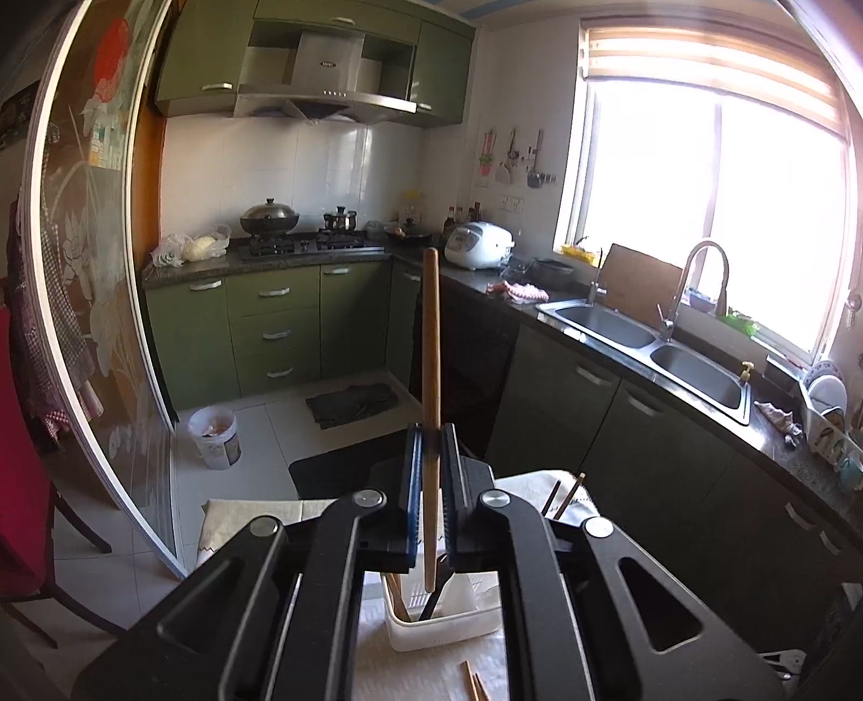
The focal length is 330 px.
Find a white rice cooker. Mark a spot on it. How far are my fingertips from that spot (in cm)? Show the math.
Where the fingertips would meet: at (428, 440), depth: about 13.1 cm
White rice cooker: at (474, 244), depth: about 143.4 cm
Forward = object depth - fingertip depth = 143.4 - 13.1 = 130.3 cm
Right of the fingertips: about 20.9 cm
Down from the fingertips: about -52.5 cm
Distance = sqrt(forward^2 + right^2 + down^2) = sqrt(130.3^2 + 20.9^2 + (-52.5)^2) = 142.0 cm
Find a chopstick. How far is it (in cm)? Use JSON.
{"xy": [573, 485], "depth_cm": 50.7}
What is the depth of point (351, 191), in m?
1.92
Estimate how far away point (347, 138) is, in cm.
173.5
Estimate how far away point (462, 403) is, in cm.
144.4
